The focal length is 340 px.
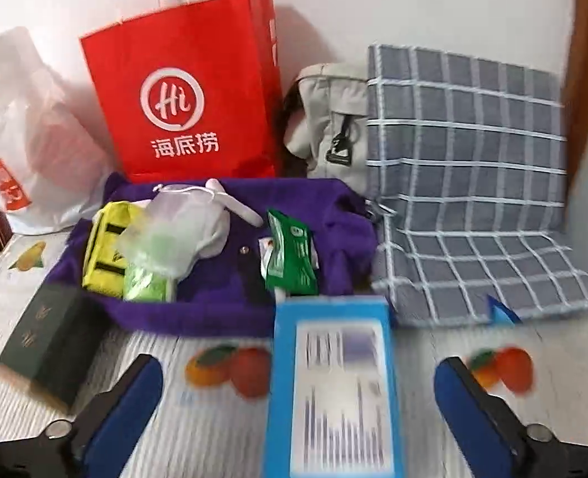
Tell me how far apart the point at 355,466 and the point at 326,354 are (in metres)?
0.08

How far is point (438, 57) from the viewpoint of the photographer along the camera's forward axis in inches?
12.19

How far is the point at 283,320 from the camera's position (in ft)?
0.84

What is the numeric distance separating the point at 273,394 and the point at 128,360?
17.4 cm

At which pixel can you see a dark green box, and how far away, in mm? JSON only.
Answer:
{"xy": [50, 349], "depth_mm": 243}

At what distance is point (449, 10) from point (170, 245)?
492 millimetres

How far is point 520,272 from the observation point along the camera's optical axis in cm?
31.4

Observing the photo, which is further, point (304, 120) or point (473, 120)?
point (304, 120)

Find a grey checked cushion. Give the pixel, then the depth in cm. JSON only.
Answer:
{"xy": [465, 174], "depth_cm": 35.0}

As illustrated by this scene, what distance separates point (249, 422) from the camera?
252 millimetres

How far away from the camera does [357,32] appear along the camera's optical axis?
16.62 inches

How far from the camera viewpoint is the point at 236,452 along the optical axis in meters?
0.23

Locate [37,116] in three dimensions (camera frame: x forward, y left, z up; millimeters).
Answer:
(342, 340, 170)

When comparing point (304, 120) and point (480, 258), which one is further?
point (304, 120)

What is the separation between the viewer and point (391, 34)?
41.9 cm

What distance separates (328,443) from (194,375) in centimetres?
15.2

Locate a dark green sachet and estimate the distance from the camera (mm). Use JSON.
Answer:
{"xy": [290, 254], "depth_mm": 346}

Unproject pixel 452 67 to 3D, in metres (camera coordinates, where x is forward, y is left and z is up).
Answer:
(0.313, -0.170, 0.191)

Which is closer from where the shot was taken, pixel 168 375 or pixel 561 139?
pixel 168 375

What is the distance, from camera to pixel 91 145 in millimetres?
444

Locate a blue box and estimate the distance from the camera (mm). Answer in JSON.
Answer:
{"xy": [332, 402], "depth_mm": 205}
